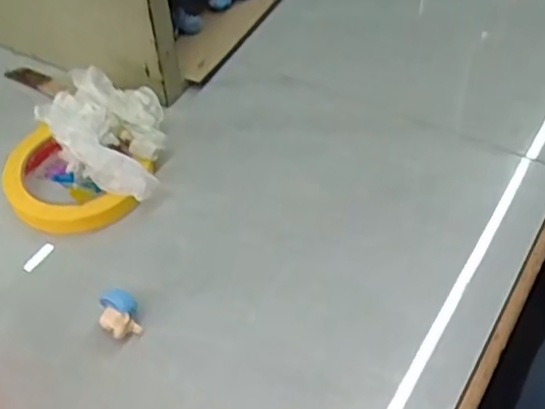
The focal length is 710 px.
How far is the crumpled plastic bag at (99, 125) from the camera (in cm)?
51.4
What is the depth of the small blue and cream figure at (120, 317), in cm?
42.9
